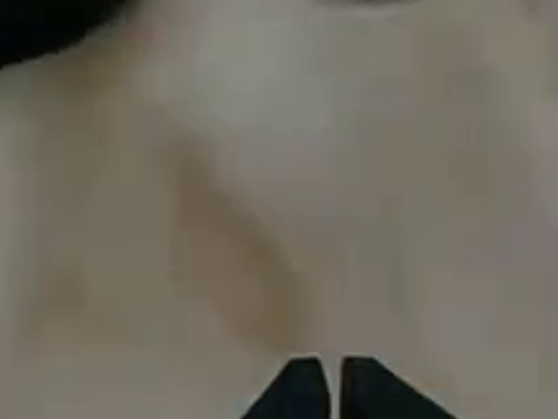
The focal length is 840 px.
What's the range from the camera to point x=387, y=196?
A: 0.298 meters B: 0.132 meters C: 0.199 meters
Answer:
A
i need the depth for point x=379, y=206
A: 0.188 meters B: 0.295 meters
Answer:
B
Using depth, how far is point x=6, y=386 from point x=147, y=150?
A: 0.072 meters B: 0.108 meters
Answer:
B
